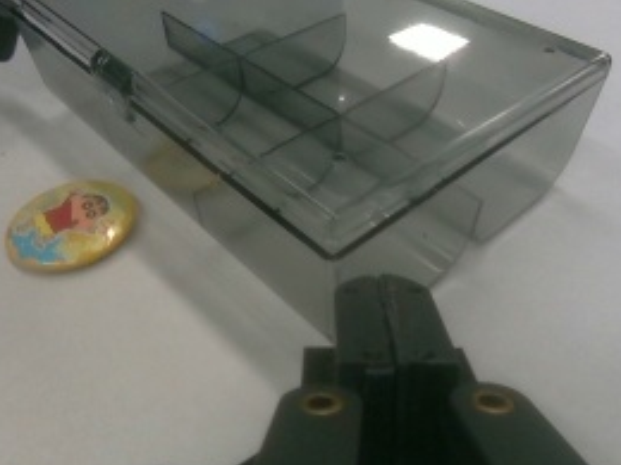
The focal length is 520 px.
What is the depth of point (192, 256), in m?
0.176
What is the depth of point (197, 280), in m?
0.169
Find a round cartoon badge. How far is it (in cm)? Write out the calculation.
Location: (70, 227)
Endpoints: (8, 247), (135, 205)
Apparent size = √((135 - 8)² + (247 - 205)²) = 134 px
True size ≈ 4.3 cm
Depth = focal length × true size / apparent size = 520 × 4.3 / 134 = 16.7 cm
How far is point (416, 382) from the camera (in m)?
0.073
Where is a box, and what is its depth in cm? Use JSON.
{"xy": [376, 118], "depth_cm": 19.6}
